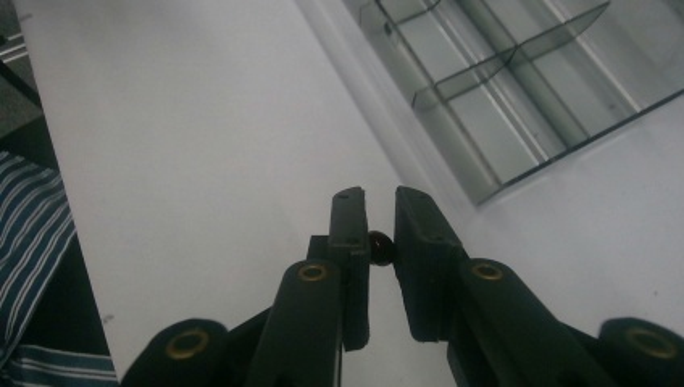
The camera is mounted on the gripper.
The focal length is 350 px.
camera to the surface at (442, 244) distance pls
~7.4 centimetres.
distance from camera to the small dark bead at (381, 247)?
~9.4 centimetres.
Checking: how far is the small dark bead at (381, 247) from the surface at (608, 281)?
~14.7 centimetres.
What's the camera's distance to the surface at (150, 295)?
~17.0 centimetres.
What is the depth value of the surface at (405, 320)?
~16.7 centimetres.
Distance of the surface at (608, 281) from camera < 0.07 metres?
No.
